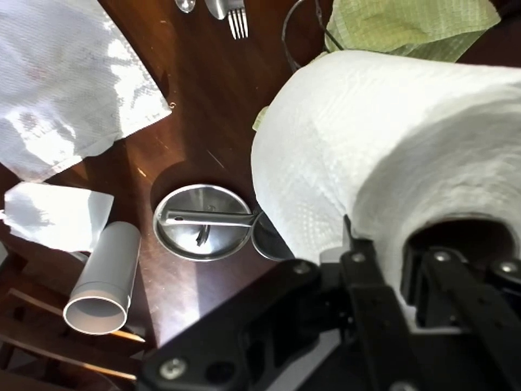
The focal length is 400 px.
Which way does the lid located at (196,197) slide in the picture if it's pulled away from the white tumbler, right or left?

Right

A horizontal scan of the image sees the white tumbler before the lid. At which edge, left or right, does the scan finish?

Right

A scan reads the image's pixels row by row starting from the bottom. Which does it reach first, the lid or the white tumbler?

The white tumbler

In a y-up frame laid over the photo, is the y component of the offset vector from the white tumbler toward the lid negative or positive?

Positive

